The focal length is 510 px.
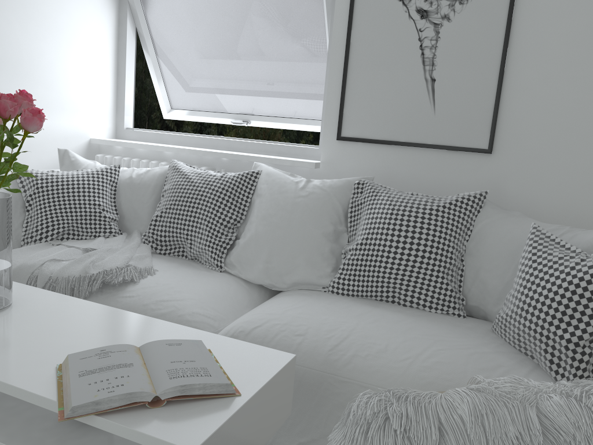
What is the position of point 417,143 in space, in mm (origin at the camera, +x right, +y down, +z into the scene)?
(560, -362, 2371)

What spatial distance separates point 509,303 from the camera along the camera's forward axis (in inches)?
64.0

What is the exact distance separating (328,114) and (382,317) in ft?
3.86

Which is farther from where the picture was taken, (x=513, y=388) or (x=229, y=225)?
(x=229, y=225)

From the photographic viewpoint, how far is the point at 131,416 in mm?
948

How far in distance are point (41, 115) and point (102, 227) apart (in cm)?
112

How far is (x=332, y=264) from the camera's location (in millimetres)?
2027

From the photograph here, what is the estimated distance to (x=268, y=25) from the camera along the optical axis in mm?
2853

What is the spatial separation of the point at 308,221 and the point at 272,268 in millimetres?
238

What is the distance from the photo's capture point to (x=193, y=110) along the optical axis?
11.3 feet

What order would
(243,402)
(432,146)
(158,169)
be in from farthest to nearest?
(158,169)
(432,146)
(243,402)

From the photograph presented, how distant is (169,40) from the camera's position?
125 inches

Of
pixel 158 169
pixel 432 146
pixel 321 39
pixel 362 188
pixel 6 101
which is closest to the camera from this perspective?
pixel 6 101

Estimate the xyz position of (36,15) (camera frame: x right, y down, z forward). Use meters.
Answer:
(-1.31, -1.04, 2.59)

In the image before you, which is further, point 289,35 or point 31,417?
point 289,35

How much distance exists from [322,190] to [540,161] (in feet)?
3.09

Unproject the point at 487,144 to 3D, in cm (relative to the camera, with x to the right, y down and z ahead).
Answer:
(84, -34, 226)

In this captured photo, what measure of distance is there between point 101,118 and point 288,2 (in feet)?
4.29

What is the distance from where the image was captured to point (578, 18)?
2080 mm

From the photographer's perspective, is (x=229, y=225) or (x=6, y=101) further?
(x=229, y=225)

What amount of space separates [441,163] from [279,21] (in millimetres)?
1211

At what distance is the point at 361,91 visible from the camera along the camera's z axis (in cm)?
245

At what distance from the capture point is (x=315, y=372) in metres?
1.54
